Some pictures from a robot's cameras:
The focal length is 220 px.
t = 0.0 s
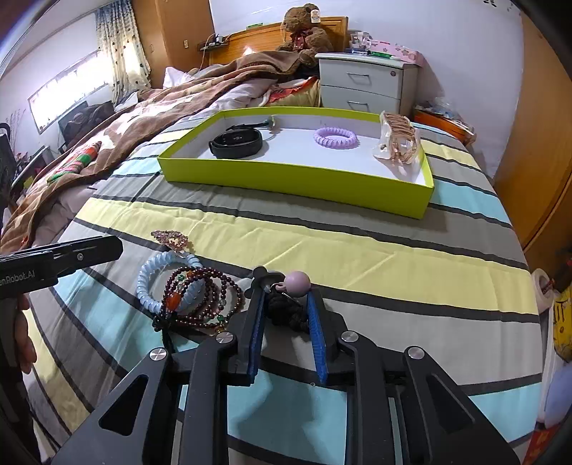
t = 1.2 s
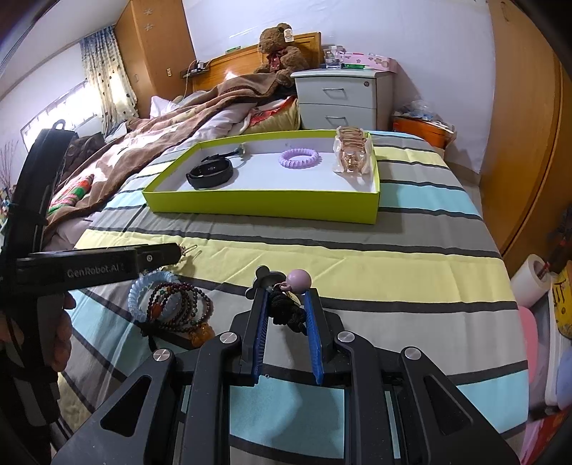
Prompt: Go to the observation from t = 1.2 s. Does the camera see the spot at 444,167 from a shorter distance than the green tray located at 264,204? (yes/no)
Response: No.

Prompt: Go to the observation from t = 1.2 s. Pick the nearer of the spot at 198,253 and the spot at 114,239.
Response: The spot at 198,253.

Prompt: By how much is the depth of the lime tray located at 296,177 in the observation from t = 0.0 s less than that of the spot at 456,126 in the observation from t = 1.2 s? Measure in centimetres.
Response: 66.9 cm.

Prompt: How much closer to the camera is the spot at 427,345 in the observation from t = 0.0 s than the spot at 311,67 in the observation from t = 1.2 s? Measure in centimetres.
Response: 89.9 cm.

